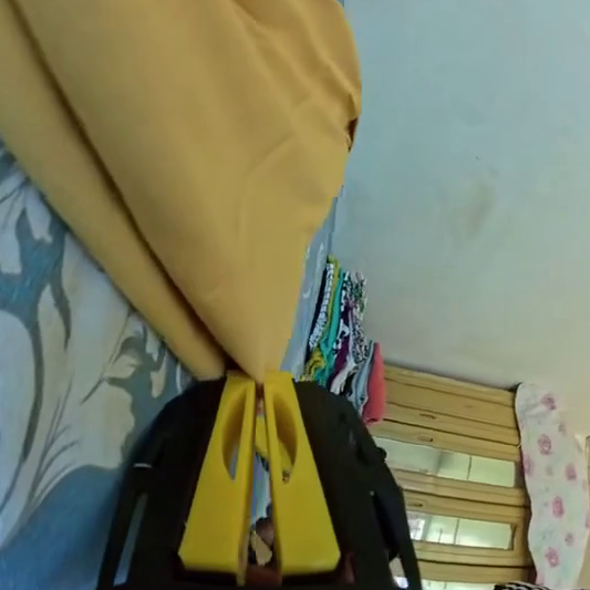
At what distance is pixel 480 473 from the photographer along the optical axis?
1485mm

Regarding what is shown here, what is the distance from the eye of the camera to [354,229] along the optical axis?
1179 mm

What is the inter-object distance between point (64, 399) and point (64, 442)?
0.012 m

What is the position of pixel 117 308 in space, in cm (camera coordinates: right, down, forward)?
(-5.5, 0.2, 8.8)

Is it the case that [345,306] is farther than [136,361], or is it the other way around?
[345,306]

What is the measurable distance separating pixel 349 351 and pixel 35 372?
90.0cm

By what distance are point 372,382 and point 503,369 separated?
0.990 meters

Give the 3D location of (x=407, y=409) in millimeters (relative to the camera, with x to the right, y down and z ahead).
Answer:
(692, 642, 1706)

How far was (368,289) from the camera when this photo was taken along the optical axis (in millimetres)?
1434

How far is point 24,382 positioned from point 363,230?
120.2 cm

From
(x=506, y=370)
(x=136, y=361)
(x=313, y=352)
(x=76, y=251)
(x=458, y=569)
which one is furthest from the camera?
(x=506, y=370)

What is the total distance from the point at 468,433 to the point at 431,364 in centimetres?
48.6

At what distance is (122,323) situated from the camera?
0.293 feet

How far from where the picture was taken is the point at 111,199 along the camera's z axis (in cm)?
7.7

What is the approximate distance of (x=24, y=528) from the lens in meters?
0.041

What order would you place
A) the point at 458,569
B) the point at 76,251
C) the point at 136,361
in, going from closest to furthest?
the point at 76,251, the point at 136,361, the point at 458,569

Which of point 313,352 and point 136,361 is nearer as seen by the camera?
point 136,361

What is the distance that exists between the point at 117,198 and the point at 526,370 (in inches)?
85.79

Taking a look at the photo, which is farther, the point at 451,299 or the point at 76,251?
the point at 451,299

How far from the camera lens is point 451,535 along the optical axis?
128.6 cm

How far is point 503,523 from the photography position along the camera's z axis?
1.278 metres

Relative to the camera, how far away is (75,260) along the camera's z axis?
2.74 inches

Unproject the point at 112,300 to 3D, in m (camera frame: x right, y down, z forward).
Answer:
(-0.055, -0.001, 0.085)
